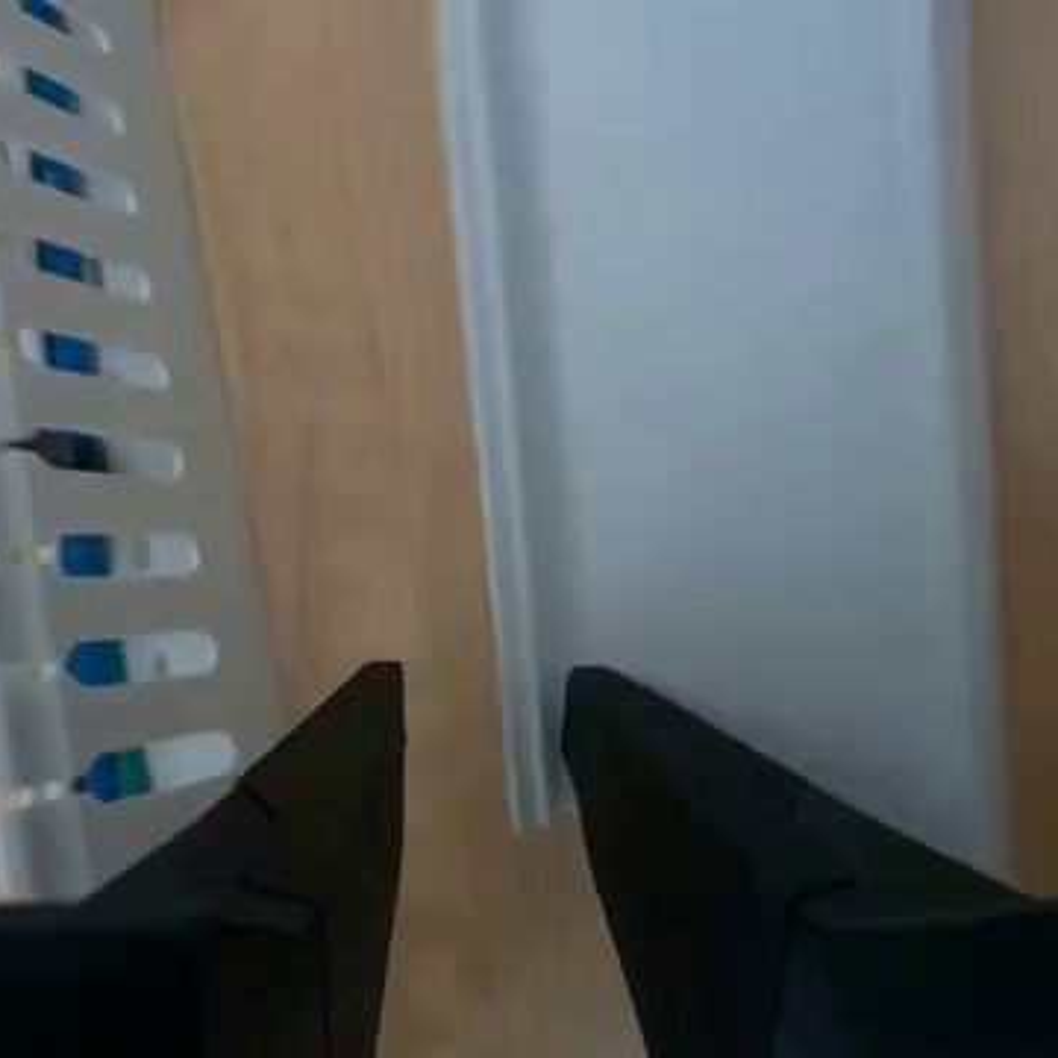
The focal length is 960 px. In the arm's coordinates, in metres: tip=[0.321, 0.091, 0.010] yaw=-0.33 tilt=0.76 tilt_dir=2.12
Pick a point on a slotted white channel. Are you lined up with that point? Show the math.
Slotted white channel: at (39, 671)
Spot straight below the gripper: (565, 696)
Offset right in the picture ≈ -0.048 m
Offset up in the picture ≈ 0.004 m
Picture right, in the arm's axes = (cos(yaw), sin(yaw)) = (cos(-0.33), sin(-0.33)) = (0.946, -0.324)
Picture up, in the arm's axes = (-sin(yaw), cos(yaw)) = (0.324, 0.946)
Move = offset right × picture right + offset up × picture up = -0.048 × (0.946, -0.324) + 0.004 × (0.324, 0.946) = (-0.044, 0.019) m
Goal = tip + move = (0.321, 0.091) + (-0.044, 0.019) = (0.277, 0.110) m
Length of the move = √((-0.044)² + 0.019²) = 0.048 m
Lined up (within 0.02 m)? 0.048 ≥ 0.02, so no
